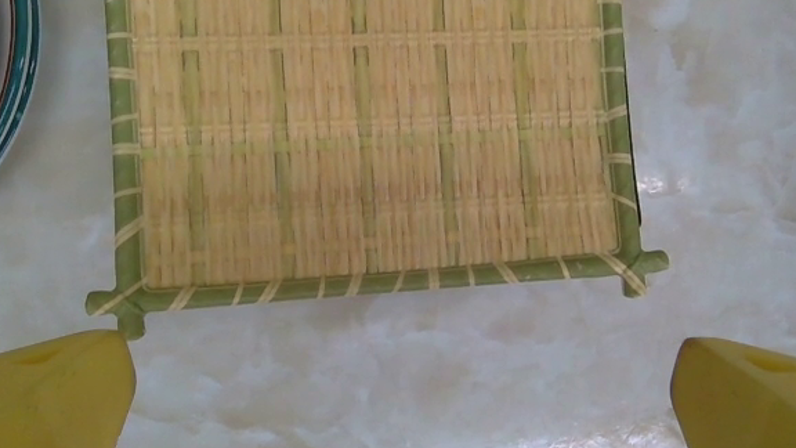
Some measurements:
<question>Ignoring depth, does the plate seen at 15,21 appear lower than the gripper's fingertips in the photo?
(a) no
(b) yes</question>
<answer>a</answer>
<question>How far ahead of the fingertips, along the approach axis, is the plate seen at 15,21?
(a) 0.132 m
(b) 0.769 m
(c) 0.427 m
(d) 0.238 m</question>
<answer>a</answer>
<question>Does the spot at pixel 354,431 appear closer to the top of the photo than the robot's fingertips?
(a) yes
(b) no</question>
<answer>b</answer>
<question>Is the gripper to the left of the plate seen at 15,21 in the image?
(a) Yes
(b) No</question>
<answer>b</answer>
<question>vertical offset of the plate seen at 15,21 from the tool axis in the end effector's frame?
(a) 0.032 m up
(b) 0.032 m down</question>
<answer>a</answer>
